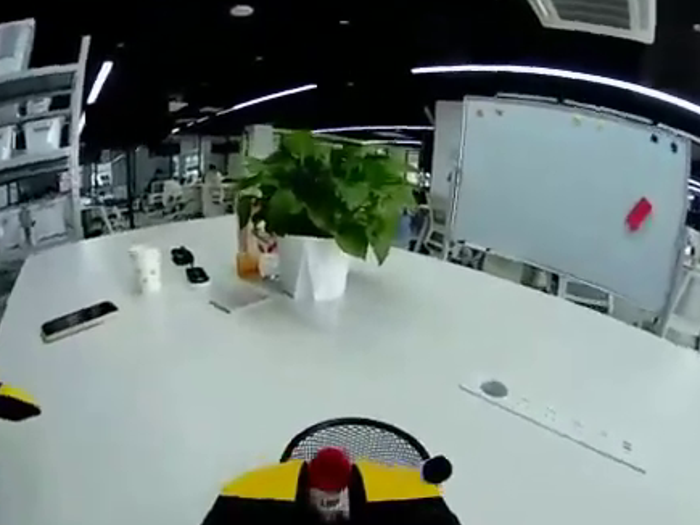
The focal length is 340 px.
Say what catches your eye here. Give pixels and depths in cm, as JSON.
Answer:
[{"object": "phone", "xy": [78, 319], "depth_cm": 47.5}, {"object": "black-capped marker", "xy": [433, 471], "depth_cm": 13.8}, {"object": "holder", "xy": [356, 440], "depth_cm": 19.6}, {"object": "plant", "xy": [316, 200], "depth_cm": 57.0}, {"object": "red marker cap", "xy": [329, 467], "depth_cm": 10.0}, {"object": "cup", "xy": [148, 268], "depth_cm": 63.5}]

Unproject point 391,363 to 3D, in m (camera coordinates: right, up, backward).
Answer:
(0.061, -0.141, -0.462)

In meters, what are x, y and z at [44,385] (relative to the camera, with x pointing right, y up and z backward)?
(-0.419, -0.152, -0.298)

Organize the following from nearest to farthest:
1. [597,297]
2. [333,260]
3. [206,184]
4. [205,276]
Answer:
[333,260] → [205,276] → [597,297] → [206,184]

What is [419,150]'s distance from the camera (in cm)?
513.7

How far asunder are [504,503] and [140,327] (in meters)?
0.588

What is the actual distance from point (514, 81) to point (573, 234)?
12.356 feet

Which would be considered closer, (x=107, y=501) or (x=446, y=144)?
(x=107, y=501)

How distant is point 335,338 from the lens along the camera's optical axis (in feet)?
1.712

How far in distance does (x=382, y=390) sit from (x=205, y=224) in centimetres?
141.7

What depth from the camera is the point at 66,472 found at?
189 mm

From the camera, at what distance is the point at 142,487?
0.206 meters

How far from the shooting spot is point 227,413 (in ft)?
1.078

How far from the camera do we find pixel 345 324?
1.887 ft

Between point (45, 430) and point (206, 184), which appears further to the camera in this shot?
point (206, 184)

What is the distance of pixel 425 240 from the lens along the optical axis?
418.6 centimetres

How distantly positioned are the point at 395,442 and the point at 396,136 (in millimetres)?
5493

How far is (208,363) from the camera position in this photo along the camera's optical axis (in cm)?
42.1
